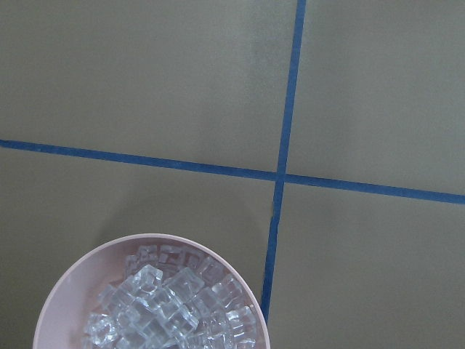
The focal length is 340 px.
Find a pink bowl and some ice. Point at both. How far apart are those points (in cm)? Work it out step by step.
Pink bowl: at (71, 299), depth ≈ 31.4 cm
Ice: at (211, 270), depth ≈ 32.2 cm
Gap in the image plane ≈ 13.2 cm
Depth gap = 32.2 − 31.4 = 0.8 cm
Straight-line distance = √(gap in the image plane² + depth gap²) = √(13.2² + 0.8²) = 13.2 cm
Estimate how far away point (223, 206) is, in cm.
38.5
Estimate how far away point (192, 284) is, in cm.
32.3
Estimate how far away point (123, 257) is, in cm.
33.4
